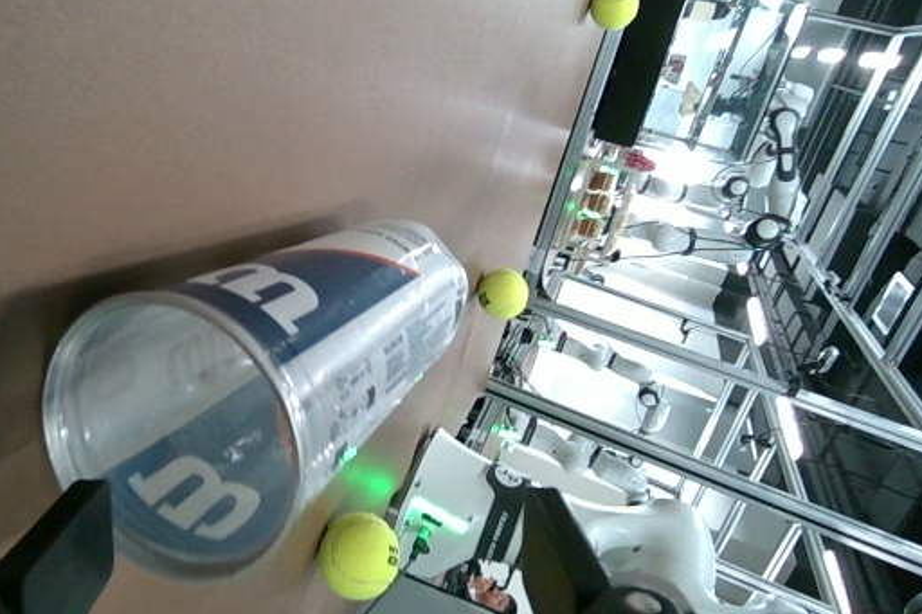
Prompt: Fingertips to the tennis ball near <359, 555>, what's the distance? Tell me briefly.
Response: The gap between the jaw tips and the tennis ball near <359, 555> is about 16.5 in.

